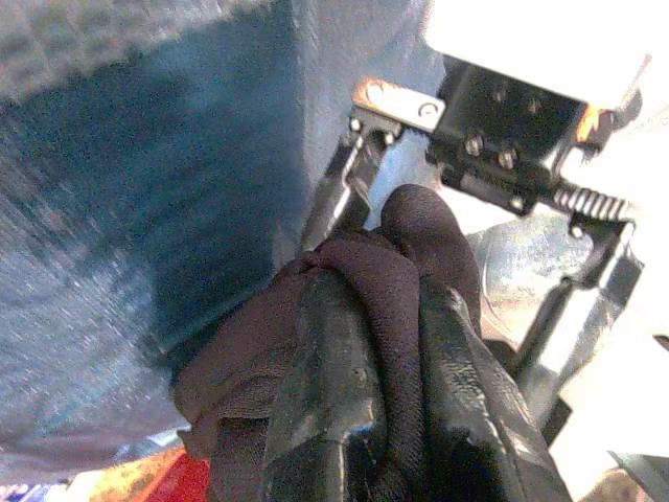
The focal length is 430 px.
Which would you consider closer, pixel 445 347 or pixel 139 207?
pixel 445 347

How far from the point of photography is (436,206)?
125 millimetres

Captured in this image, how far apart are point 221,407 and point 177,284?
0.128m

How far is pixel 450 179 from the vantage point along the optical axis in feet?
0.476

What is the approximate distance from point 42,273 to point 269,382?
11.3 centimetres

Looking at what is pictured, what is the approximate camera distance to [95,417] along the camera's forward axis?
0.904ft

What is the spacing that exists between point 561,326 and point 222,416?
0.097 meters

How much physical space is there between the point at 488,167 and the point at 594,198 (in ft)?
0.096

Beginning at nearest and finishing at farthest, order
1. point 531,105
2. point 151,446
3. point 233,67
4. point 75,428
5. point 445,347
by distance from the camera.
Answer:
point 445,347
point 531,105
point 233,67
point 75,428
point 151,446

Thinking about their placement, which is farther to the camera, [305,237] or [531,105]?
[305,237]

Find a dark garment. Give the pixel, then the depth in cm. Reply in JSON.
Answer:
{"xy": [418, 224], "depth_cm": 11.9}

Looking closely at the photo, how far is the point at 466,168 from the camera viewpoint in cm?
13.3

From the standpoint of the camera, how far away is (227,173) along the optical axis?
0.622ft

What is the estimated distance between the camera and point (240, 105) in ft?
0.537

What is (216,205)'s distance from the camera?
8.05 inches

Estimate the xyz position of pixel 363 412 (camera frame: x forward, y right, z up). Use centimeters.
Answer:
(5.5, 0.3, -2.1)

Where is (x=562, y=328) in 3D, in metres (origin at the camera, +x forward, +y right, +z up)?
(0.111, 0.059, -0.021)

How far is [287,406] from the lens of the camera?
6.2cm
